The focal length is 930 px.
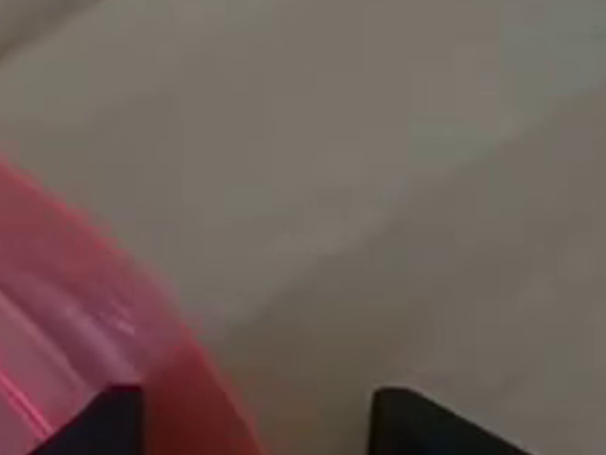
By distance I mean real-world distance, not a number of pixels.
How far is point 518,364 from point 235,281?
3.6cm

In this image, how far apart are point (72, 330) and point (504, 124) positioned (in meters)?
0.061

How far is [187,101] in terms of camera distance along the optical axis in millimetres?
121

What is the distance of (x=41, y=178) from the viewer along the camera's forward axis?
4.66 inches

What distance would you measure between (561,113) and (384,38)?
0.079ft

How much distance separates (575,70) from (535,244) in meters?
0.023

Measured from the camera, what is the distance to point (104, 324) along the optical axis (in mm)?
116

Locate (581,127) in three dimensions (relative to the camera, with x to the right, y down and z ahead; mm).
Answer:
(34, -12, 122)

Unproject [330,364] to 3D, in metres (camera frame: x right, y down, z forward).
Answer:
(0.003, 0.017, 0.116)

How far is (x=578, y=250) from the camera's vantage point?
4.70 inches

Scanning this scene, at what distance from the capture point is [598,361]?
117mm

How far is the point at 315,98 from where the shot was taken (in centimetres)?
12.2

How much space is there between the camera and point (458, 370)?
0.116 m

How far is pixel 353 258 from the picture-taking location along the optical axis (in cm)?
11.8

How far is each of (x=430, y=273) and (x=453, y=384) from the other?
0.046 feet

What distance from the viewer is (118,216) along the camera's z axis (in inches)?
4.65

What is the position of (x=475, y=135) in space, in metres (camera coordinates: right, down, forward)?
(0.021, -0.011, 0.122)
